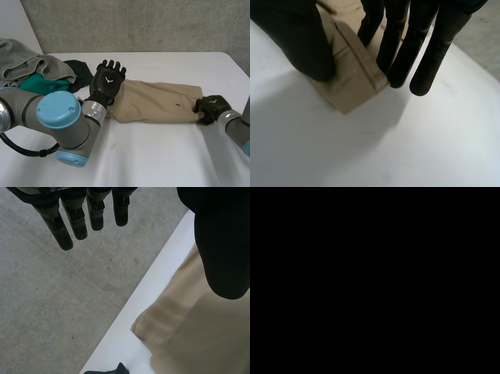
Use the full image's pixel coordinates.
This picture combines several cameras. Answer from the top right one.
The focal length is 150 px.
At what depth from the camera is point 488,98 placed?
345 millimetres

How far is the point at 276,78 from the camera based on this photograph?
0.114 meters

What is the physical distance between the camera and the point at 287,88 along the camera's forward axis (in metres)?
0.113

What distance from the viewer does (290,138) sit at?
0.093m

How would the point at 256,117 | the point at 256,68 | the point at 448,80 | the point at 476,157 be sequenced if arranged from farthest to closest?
the point at 448,80 → the point at 476,157 → the point at 256,68 → the point at 256,117

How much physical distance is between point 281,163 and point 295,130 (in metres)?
0.020

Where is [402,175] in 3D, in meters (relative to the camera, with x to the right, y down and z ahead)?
(0.022, 0.064, 0.116)

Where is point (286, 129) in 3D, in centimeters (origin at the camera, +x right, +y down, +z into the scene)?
(-5.5, 2.3, 9.5)

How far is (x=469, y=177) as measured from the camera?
152 millimetres

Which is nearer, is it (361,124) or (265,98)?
(265,98)

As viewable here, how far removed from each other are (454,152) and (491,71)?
1.767 ft

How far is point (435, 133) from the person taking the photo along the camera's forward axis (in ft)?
0.544

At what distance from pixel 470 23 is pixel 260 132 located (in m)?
0.642

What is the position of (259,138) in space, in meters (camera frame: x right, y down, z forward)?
(-0.064, 0.026, 0.086)

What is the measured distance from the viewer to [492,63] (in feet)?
1.782

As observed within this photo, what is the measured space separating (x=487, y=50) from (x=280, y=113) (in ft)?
2.133

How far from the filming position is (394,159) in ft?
0.398

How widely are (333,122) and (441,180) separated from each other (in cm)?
10.5

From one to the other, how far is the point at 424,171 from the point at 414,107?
0.227 feet

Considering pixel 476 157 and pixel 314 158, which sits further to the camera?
pixel 476 157

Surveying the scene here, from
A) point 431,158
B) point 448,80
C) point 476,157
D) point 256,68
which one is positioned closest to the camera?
point 256,68

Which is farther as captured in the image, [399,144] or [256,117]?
[399,144]

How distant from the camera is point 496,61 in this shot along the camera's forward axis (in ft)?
1.750
